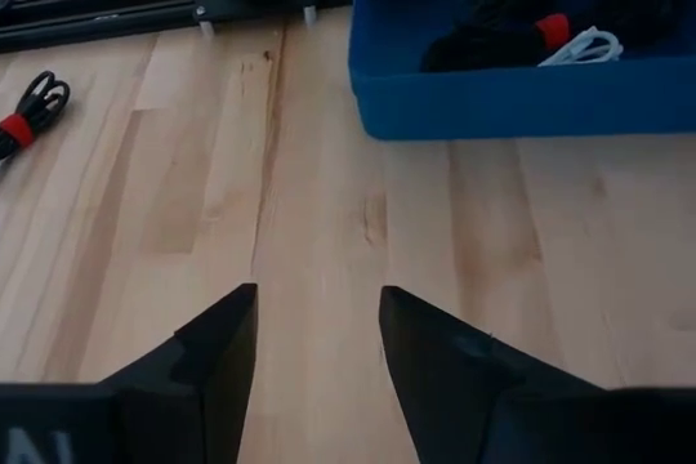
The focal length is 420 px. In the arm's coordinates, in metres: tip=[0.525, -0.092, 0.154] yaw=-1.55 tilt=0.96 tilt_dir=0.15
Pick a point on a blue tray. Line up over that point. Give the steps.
Blue tray: at (629, 96)
Going straight down, the gripper lands at: (357, 418)
Gap right in the image ≈ 0.183 m
Gap up in the image ≈ 0.165 m
Image right, in the arm's axes = (cos(yaw), sin(yaw)) = (cos(-1.55), sin(-1.55)) = (0.021, -1.000)
Image up, in the arm's axes = (-sin(yaw), cos(yaw)) = (1.000, 0.021)
Move = gap right × image right + gap up × image up = 0.183 × (0.021, -1.000) + 0.165 × (1.000, 0.021) = (0.169, -0.180) m
Target = tip + move = (0.525, -0.092) + (0.169, -0.180) = (0.694, -0.272) m
Length of the move = √(0.169² + (-0.180)²) = 0.247 m
Lined up to begin with (within 0.02 m)? 0.247 ≥ 0.02, so no
